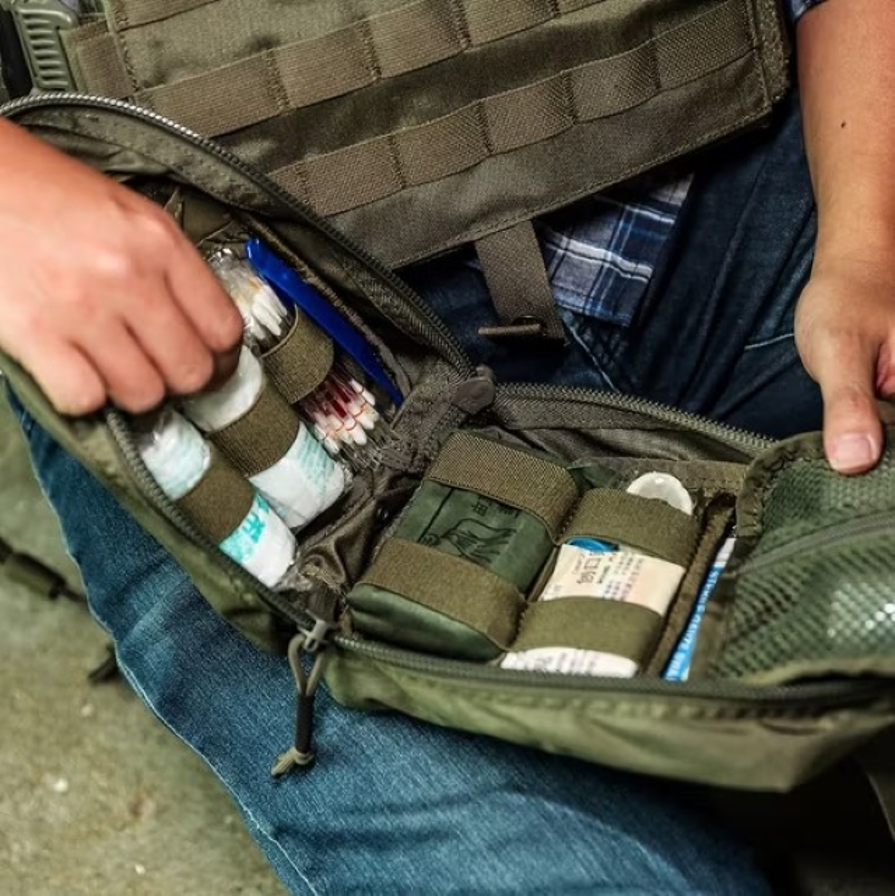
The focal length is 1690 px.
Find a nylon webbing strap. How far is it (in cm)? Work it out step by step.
Pixel: (448, 587)
Edges: (376, 557), (518, 618)
Size in the image = √((518 - 376)² + (618 - 557)²) = 155 px
Actual size ≈ 7.1 cm
Distance = focal length × actual size / size in the image = 1690 × 7.1 / 155 = 77.4 cm
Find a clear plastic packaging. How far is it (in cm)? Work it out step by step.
Pixel: (189, 470)
Edges: (146, 422), (298, 583)
Size in the image = √((298 - 146)² + (583 - 422)²) = 221 px
Actual size ≈ 10.1 cm
Distance = focal length × actual size / size in the image = 1690 × 10.1 / 221 = 77.2 cm
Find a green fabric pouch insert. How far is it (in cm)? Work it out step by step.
Pixel: (466, 551)
Edges: (399, 643), (536, 456)
Size in the image = √((536 - 399)² + (643 - 456)²) = 232 px
Actual size ≈ 11.0 cm
Distance = focal length × actual size / size in the image = 1690 × 11.0 / 232 = 80.1 cm
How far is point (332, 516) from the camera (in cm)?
85.6
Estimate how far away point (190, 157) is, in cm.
78.9
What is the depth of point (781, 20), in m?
0.89
